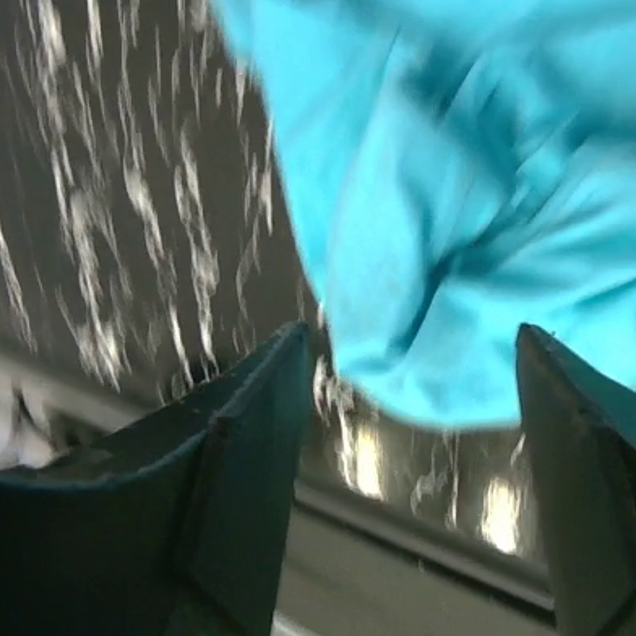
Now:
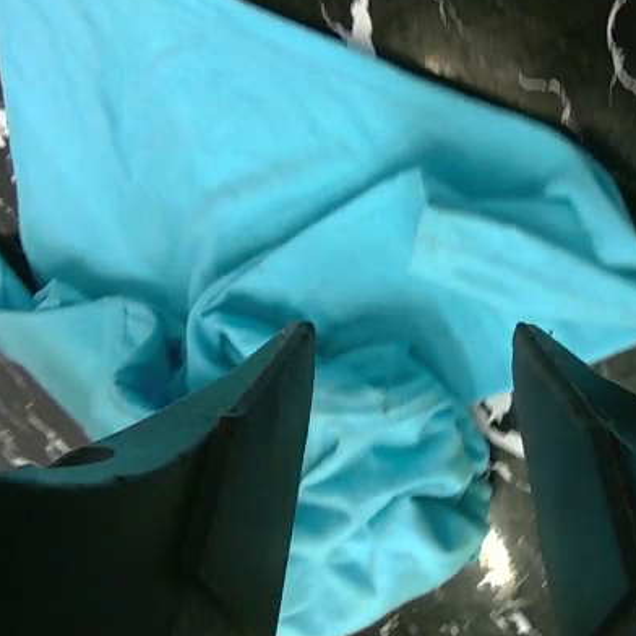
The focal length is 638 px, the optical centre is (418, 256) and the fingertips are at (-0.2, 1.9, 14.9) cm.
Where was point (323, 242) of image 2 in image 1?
out of view
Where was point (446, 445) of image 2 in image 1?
out of view
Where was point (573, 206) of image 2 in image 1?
out of view
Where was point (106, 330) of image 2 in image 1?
[369, 49]
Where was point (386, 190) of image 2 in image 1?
out of view
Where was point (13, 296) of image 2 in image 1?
out of view
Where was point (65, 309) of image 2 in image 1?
[327, 22]
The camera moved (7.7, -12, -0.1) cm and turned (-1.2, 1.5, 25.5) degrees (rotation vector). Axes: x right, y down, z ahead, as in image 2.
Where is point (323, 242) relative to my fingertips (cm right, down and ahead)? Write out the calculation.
Match in image 1: out of view, so can't triangulate
Depth ≈ 25.7 cm
Right of the camera = (x - centre x) * depth / focal length = (323 - 418) * 25.7 / 638 = -3.8 cm
Down from the camera = (y - centre y) * depth / focal length = (242 - 256) * 25.7 / 638 = -0.6 cm
Offset = (right, down, depth) - fingertips = (-3.8, -0.6, 25.7) - (-0.2, 1.9, 14.9) = (-3.6, -2.5, 10.8) cm
Between the fingers? no
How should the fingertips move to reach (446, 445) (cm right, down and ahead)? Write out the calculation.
Match in image 1: out of view, so can't triangulate
Depth ≈ 24.1 cm
Right of the camera = (x - centre x) * depth / focal length = (446 - 418) * 24.1 / 638 = 1.1 cm
Down from the camera = (y - centre y) * depth / focal length = (445 - 256) * 24.1 / 638 = 7.1 cm
Offset = (right, down, depth) - fingertips = (1.1, 7.1, 24.1) - (-0.2, 1.9, 14.9) = (1.3, 5.2, 9.2) cm
Between the fingers? no
